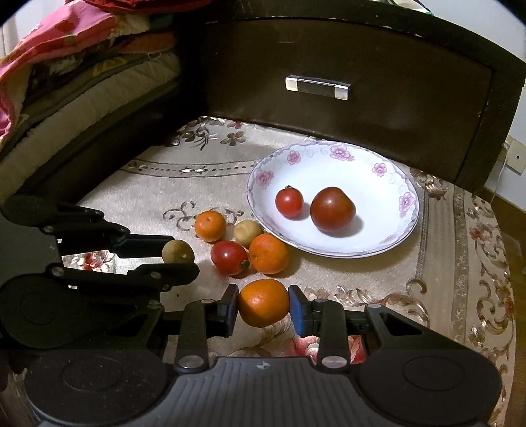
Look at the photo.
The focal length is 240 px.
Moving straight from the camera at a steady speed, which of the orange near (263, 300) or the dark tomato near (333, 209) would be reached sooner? The orange.
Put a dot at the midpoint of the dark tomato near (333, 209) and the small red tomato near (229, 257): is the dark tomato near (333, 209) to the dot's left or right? Right.
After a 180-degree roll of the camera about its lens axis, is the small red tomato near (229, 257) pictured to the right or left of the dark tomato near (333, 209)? Right.
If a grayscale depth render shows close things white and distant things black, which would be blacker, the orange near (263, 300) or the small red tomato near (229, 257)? The small red tomato.
